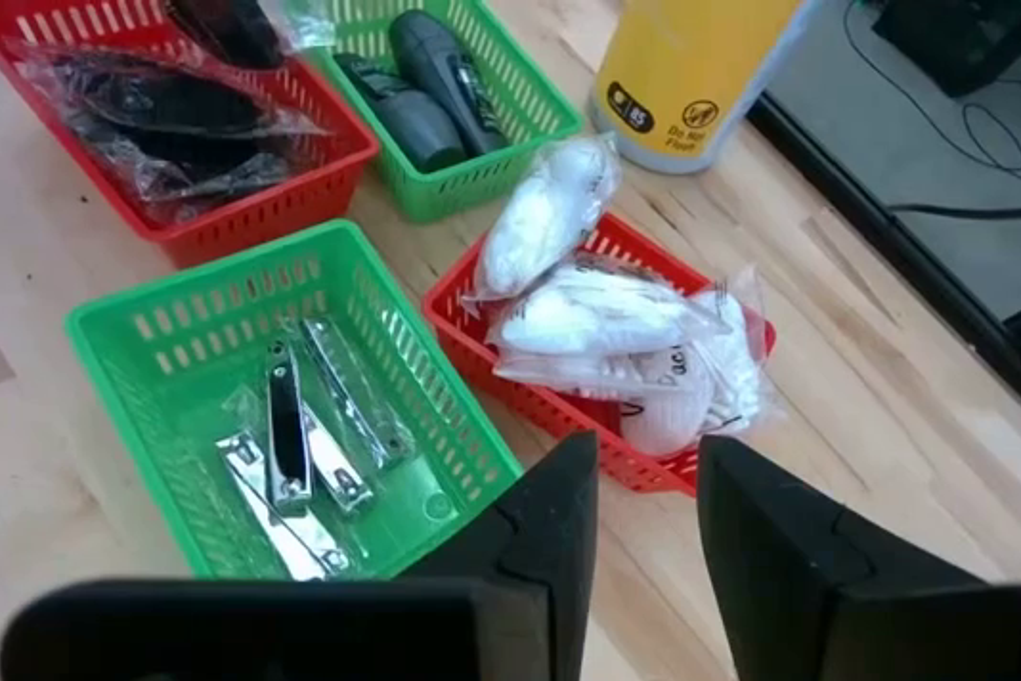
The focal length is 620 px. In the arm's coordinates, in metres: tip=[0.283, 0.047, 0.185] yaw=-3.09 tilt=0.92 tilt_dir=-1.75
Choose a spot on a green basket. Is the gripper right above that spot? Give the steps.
Green basket: pixel (171, 337)
Going straight down, the gripper lands at: (479, 606)
Offset right in the picture ~ -0.144 m
Offset up in the picture ~ 0.096 m
Picture right, in the arm's axes = (cos(yaw), sin(yaw)) = (cos(-3.09), sin(-3.09)) = (-0.999, -0.052)
Picture up, in the arm's axes = (-sin(yaw), cos(yaw)) = (0.052, -0.999)
Move = offset right * picture right + offset up * picture up = -0.144 * (-0.999, -0.052) + 0.096 * (0.052, -0.999) = (0.149, -0.088) m
New position = tip + move = (0.283, 0.047) + (0.149, -0.088) = (0.432, -0.041) m
Distance to move = sqrt(0.149**2 + (-0.088)**2) = 0.173 m
Lined up (within 0.02 m)? 0.173 >= 0.02, so no
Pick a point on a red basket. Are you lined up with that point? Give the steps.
Red basket: pixel (213, 232)
Going straight down, the gripper lands at: (479, 606)
Offset right in the picture ~ -0.137 m
Offset up in the picture ~ 0.139 m
Picture right, in the arm's axes = (cos(yaw), sin(yaw)) = (cos(-3.09), sin(-3.09)) = (-0.999, -0.052)
Picture up, in the arm's axes = (-sin(yaw), cos(yaw)) = (0.052, -0.999)
Move = offset right * picture right + offset up * picture up = -0.137 * (-0.999, -0.052) + 0.139 * (0.052, -0.999) = (0.144, -0.132) m
New position = tip + move = (0.283, 0.047) + (0.144, -0.132) = (0.427, -0.085) m
Distance to move = sqrt(0.144**2 + (-0.132)**2) = 0.195 m
Lined up (within 0.02 m)? 0.195 >= 0.02, so no
